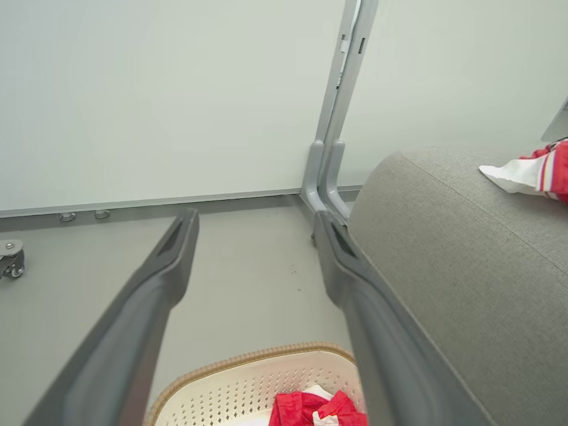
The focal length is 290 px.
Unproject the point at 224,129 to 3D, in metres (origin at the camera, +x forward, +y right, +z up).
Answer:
(0.691, -0.144, 0.206)

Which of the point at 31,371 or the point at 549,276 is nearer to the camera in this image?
the point at 549,276

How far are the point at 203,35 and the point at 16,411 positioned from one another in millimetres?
737

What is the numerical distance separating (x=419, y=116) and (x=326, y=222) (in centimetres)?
93.5

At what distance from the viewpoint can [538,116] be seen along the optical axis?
111.8cm

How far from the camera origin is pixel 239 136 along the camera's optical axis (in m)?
0.718

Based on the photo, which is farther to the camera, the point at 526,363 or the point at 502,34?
the point at 502,34

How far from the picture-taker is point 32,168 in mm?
565

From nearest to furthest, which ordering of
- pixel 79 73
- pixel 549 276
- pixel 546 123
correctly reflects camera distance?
pixel 549 276 → pixel 79 73 → pixel 546 123

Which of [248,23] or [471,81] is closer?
[248,23]

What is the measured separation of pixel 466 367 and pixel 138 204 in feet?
2.427

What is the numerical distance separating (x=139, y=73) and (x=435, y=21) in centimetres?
72.0

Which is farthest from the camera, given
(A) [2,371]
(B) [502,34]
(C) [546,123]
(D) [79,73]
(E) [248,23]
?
(C) [546,123]

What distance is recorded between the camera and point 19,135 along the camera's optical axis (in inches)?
20.37

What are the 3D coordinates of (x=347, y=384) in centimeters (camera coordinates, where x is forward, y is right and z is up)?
(43.5, 9.1, -24.8)

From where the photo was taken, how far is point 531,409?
370 mm

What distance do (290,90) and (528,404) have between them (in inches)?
26.92

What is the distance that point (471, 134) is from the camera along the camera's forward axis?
3.372ft

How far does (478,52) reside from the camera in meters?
0.843

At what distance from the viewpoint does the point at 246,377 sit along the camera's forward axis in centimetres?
39.8

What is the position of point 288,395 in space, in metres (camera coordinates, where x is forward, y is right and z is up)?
(0.445, 0.007, -0.276)

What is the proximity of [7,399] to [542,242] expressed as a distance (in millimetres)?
805

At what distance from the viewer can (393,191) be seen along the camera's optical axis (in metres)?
0.572
